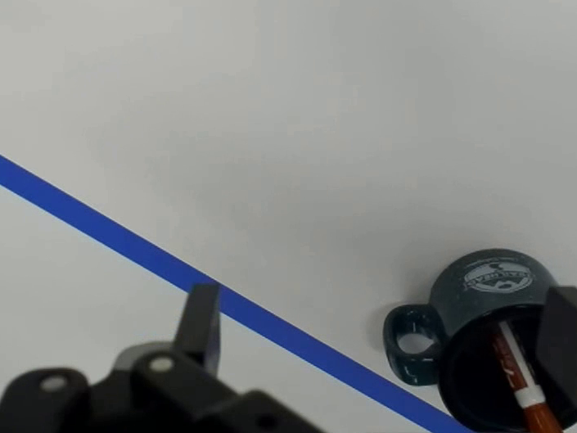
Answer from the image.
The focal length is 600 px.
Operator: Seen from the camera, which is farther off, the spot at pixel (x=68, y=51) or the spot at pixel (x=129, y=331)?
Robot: the spot at pixel (x=129, y=331)
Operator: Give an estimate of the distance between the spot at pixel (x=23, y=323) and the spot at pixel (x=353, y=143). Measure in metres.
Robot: 0.325 m
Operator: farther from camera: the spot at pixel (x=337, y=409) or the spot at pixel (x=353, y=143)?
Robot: the spot at pixel (x=337, y=409)
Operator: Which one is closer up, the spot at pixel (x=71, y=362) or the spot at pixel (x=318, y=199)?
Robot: the spot at pixel (x=318, y=199)
